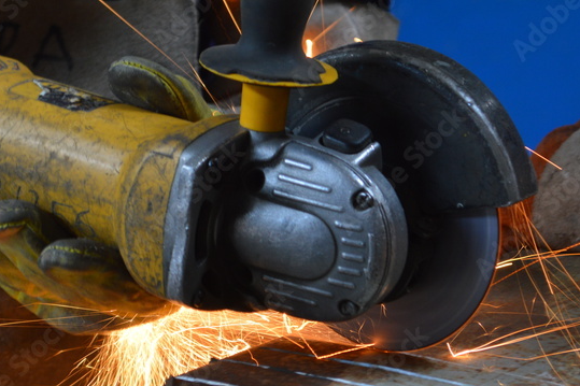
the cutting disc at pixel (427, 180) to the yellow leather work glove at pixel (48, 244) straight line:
6.5 inches
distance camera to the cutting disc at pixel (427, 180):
24.3 inches
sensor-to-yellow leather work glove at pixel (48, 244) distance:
24.0 inches
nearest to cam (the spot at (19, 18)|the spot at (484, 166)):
The spot at (484, 166)
